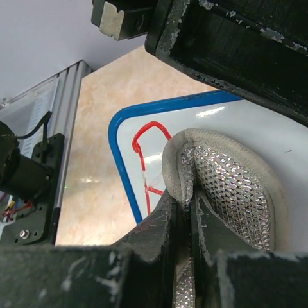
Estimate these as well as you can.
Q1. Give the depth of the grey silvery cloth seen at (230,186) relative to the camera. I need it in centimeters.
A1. 12.6 centimeters

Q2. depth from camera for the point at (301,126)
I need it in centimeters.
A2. 11.5 centimeters

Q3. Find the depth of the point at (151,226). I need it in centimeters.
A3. 9.3 centimeters

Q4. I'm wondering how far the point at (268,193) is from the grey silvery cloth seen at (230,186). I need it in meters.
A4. 0.018 meters

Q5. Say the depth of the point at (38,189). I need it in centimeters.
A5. 46.2 centimeters

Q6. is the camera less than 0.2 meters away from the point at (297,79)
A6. yep

